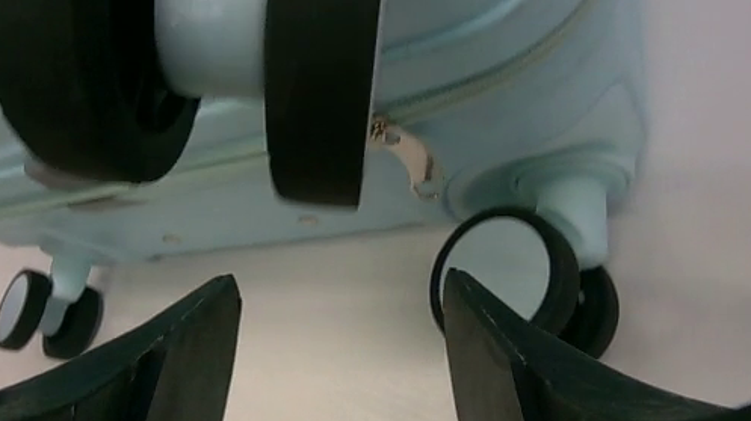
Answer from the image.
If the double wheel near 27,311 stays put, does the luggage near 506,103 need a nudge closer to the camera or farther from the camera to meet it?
farther
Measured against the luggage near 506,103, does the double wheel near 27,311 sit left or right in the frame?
left
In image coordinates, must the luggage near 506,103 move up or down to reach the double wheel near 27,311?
down
